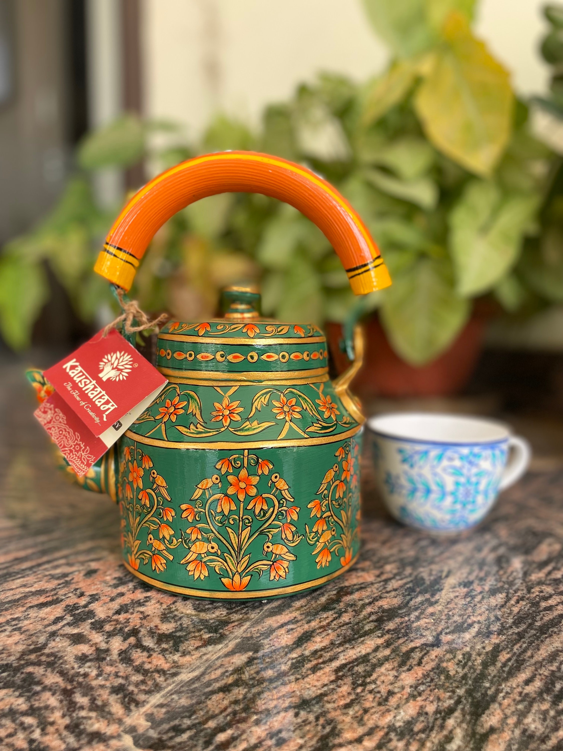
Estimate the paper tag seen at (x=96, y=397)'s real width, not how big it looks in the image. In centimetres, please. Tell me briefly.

It's about 4.9 centimeters across.

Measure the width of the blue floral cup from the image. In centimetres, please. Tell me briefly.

roughly 9.1 centimeters

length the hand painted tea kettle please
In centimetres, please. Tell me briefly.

About 21.5 centimeters, I think.

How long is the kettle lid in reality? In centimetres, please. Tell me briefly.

Somewhere around 8.1 centimeters.

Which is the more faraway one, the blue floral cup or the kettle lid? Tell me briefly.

The farther one is the blue floral cup.

